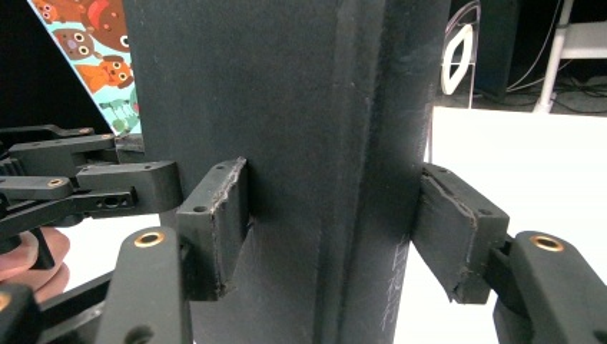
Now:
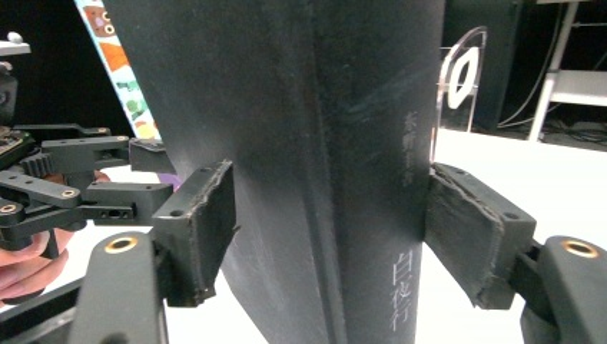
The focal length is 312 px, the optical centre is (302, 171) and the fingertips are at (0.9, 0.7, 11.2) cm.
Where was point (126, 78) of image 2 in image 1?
[109, 97]
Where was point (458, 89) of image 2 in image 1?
[453, 72]
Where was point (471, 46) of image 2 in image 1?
[466, 23]
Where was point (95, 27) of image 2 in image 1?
[68, 51]
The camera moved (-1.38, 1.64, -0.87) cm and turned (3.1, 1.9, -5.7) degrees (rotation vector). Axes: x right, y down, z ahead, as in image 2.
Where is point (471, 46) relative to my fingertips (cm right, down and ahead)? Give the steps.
Match in image 1: (466, 23)
Lens distortion: small
Without the rotation = (466, 23) rotated by (-3.1, -1.9, 5.7) degrees = (462, 61)
Disparity in y = 61 − 46 = 15 px
Pixels from centre = 61 − 171 = -110 px
Depth = (focal length × move down − pixels from centre × move ahead) / disparity = (312 × 1.64 − (-110) × (-0.87)) / 15 = (511.68 − 95.7) / 15 = 415.98 / 15 = 27.7 cm
Right of the camera = (x − centre x) × depth / focal length = (471 − 302) × 27.7 / 312 = 15.0 cm
Down from the camera = (y − centre y) × depth / focal length = (46 − 171) × 27.7 / 312 = -11.1 cm
From the fingertips = (right, down, depth) − fingertips = (15.0, -11.1, 27.7) − (0.9, 0.7, 11.2) = (14.1, -11.8, 16.5) cm
Would closing now pinch that exact spot? no
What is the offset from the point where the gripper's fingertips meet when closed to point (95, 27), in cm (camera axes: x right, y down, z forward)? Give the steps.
Match in image 1: (68, 51)
Lens distortion: small
Without the rotation = (68, 51) rotated by (-3.1, -1.9, 5.7) degrees = (69, 44)
Disparity in x = 69 − 95 = -26 px
Pixels from centre = 69 − 302 = -233 px
Depth = (focal length × move right − pixels from centre × move ahead) / disparity = (312 × (-1.38) − (-233) × (-0.87)) / (-26) = (-430.56 − 202.71) / (-26) = -633.27 / (-26) = 24.4 cm
Right of the camera ≈ -16.4 cm
Down from the camera ≈ -11.4 cm
From the fingertips = (right, down, depth) − fingertips = (-16.4, -11.4, 24.4) − (0.9, 0.7, 11.2) = (-17.3, -12.1, 13.2) cm
Would closing now pinch that exact spot? no
